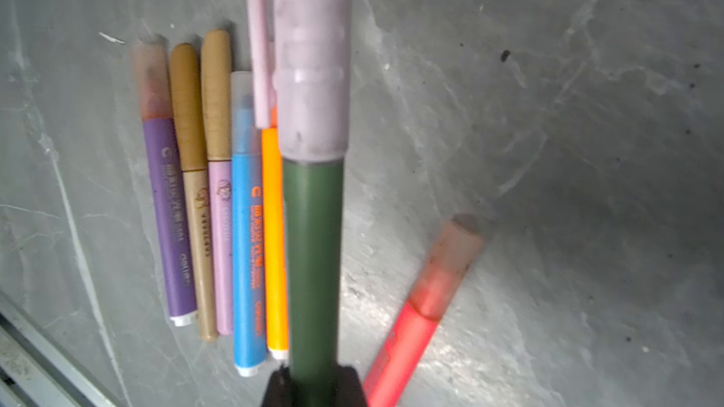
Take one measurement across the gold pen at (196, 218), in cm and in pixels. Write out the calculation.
Physical span ≈ 13.7 cm
Edges: (183, 43), (205, 339)
Apparent span = √((205 - 183)² + (339 - 43)²) = 297 px
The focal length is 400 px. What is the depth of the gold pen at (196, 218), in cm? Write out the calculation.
Depth = focal length · physical span / apparent span = 400 · 13.7 / 297 = 18.5 cm
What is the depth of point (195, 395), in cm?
21.4
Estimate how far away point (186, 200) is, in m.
0.200
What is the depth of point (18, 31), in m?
0.250
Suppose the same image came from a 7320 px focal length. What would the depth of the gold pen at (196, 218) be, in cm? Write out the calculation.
Depth = focal length · physical span / apparent span = 7320 · 13.7 / 297 = 337.7 cm
